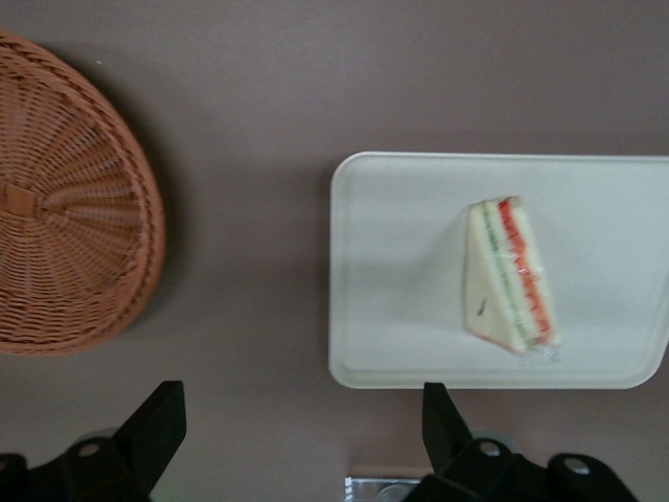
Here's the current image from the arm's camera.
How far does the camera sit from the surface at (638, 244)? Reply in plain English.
Approximately 41.6 centimetres.
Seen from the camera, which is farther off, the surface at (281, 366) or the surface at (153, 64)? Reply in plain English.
The surface at (281, 366), by depth.
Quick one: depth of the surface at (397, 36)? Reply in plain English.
34.7 centimetres.
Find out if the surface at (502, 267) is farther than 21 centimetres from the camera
yes
